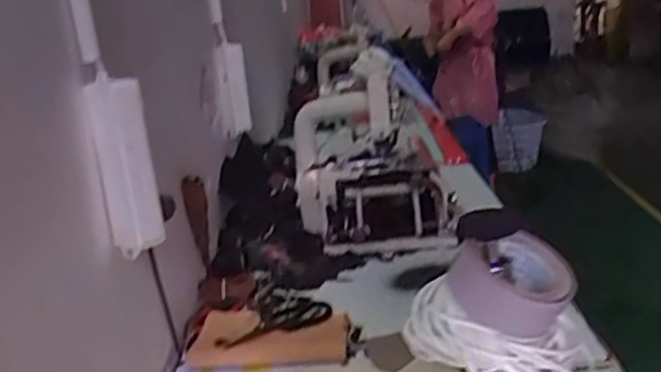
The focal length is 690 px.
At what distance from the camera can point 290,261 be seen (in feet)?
3.803

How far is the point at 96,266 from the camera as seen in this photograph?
74.0 centimetres

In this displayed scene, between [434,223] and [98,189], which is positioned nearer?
[98,189]

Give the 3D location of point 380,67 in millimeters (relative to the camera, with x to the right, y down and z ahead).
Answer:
(89, -210, 1218)

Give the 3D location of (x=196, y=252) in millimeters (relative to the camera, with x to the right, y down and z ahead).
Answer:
(-214, 106, 1095)

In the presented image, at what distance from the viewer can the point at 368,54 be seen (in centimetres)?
118.7

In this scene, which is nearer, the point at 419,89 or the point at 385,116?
the point at 385,116

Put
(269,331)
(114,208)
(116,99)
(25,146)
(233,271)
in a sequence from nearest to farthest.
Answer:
1. (25,146)
2. (116,99)
3. (114,208)
4. (269,331)
5. (233,271)

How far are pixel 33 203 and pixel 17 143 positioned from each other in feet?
0.365

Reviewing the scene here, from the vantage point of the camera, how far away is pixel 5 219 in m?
0.583

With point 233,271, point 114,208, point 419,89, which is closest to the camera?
point 114,208

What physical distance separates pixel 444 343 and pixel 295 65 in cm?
259.0

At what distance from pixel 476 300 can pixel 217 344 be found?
2.216 ft

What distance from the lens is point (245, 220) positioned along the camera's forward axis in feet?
4.292

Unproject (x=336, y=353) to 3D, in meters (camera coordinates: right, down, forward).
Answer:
(0.007, 0.213, 0.874)

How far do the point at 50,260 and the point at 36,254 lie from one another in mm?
26

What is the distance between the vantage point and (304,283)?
3.617 feet

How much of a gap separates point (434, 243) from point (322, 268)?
0.201m

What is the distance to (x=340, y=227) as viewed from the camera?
1193 millimetres

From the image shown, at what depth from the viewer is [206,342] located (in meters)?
0.901

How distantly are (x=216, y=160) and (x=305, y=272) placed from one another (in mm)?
284

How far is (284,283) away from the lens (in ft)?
3.607

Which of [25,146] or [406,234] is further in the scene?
[406,234]
